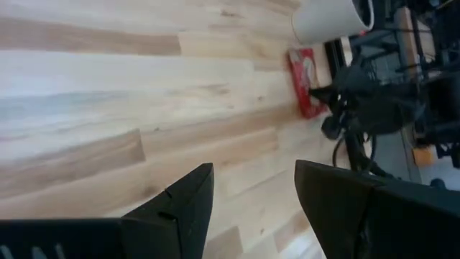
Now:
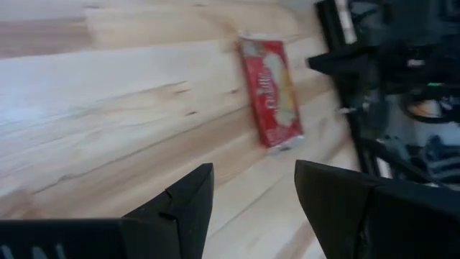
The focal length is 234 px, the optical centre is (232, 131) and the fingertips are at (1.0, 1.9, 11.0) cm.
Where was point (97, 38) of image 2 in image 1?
[182, 49]
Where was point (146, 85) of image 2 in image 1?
[208, 82]
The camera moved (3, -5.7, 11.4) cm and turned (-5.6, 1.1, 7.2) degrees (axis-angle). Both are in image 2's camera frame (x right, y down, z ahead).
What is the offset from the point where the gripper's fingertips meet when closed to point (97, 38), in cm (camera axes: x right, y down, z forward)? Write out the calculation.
Same point in image 1: (182, 49)
Lens distortion: small
Without the rotation = (182, 49) rotated by (5.6, -1.1, -7.2) degrees = (163, 30)
Disparity in x = 163 - 97 = 66 px
Pixels from centre = 163 - 232 = -69 px
Depth = (focal length * move right - pixels from centre * move ahead) / disparity = (234 * 3 - (-69) * 11.4) / 66 = (702 - (-786.6)) / 66 = 1488.6 / 66 = 22.6 cm
Right of the camera: about -13.2 cm
Down from the camera: about -9.2 cm
From the fingertips = (right, down, depth) - fingertips = (-13.2, -9.2, 22.6) - (1.0, 1.9, 11.0) = (-14.2, -11.1, 11.6) cm
If I closed now, would that point be between the fingertips? no
